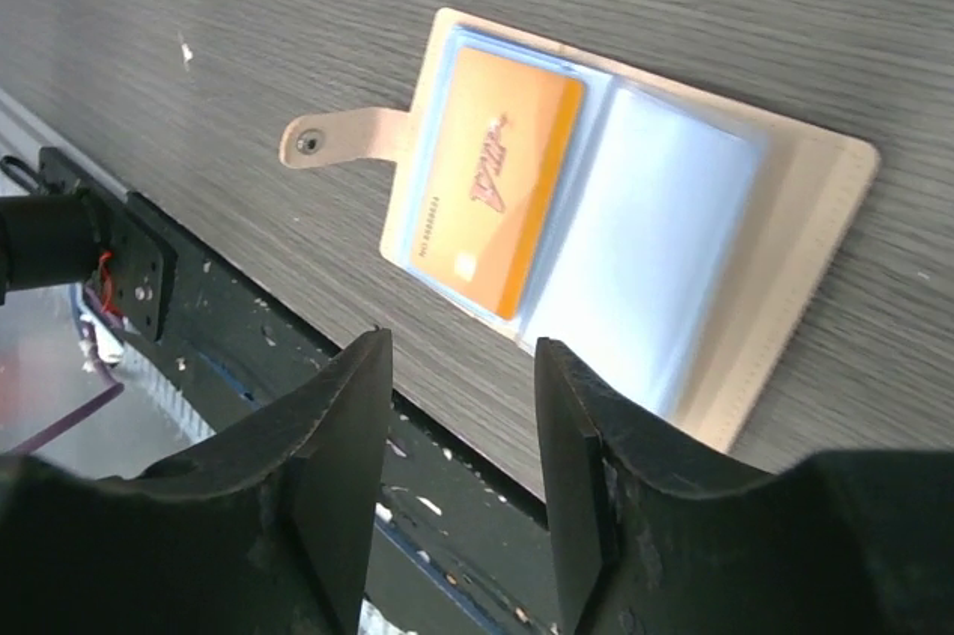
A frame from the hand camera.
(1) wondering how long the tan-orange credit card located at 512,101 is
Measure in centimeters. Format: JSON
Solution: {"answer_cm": 8.5}
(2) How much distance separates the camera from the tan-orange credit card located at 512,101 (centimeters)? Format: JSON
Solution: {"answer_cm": 21.9}
